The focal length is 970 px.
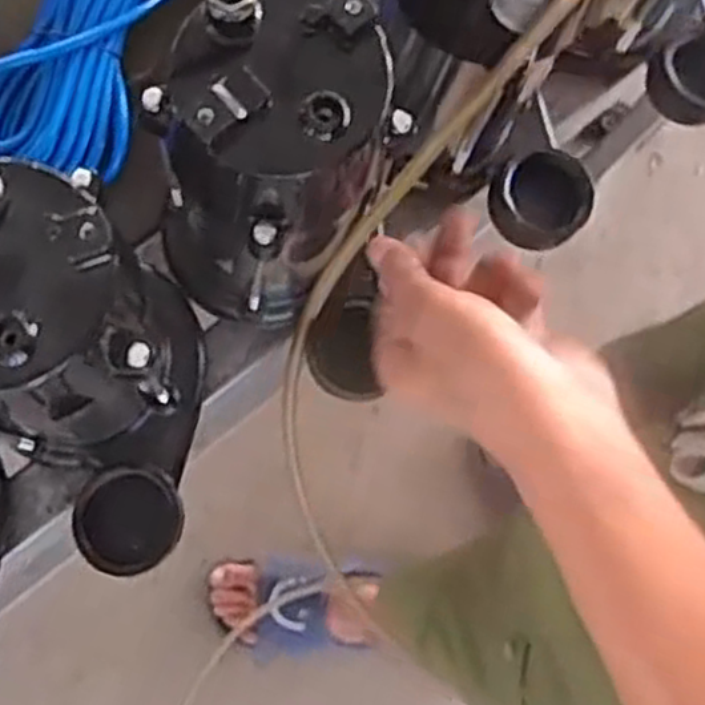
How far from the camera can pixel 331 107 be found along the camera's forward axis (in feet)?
1.153

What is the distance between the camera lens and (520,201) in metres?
0.563

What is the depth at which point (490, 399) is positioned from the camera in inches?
15.65

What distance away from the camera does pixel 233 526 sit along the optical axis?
1387mm

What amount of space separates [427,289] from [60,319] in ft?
0.507

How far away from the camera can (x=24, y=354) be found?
33.2 centimetres

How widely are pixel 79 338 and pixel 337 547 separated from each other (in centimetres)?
97.6

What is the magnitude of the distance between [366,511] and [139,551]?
2.545 feet

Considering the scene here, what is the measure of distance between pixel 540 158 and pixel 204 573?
95.8 cm

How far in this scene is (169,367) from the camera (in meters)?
0.533

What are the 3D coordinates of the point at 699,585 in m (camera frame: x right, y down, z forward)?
(0.119, 0.078, 0.367)

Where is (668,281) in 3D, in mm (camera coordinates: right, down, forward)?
(488, -119, 1553)

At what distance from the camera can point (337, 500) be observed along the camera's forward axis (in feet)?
4.260

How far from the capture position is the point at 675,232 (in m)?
1.532

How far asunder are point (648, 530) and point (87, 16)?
419 millimetres

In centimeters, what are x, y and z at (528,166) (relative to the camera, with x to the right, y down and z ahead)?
(10.3, -11.1, 56.9)

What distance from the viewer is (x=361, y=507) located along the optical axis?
1300 mm
